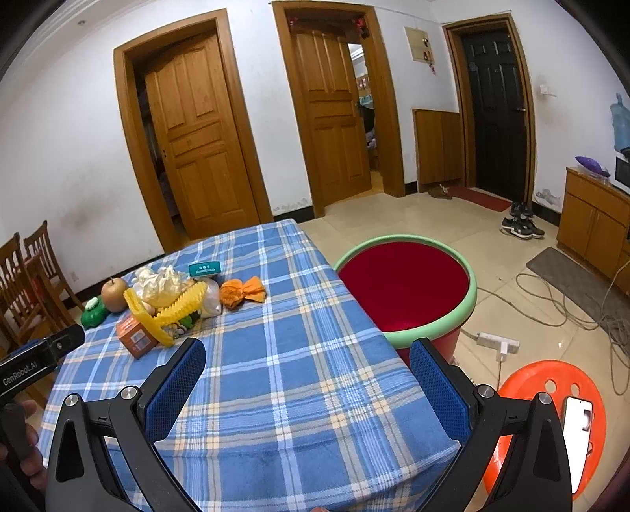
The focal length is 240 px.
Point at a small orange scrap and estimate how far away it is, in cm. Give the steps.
Location: (232, 292)
Endpoints: (219, 296), (264, 287)
Size in the image = √((264 − 219)² + (296 − 287)²) = 46 px
True size ≈ 6.4 cm
Depth = focal length × true size / size in the image = 240 × 6.4 / 46 = 33.4 cm
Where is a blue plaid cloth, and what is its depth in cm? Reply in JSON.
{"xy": [305, 411], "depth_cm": 18.6}
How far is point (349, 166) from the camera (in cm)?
233.9
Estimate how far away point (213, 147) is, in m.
1.78
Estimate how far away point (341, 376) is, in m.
0.21
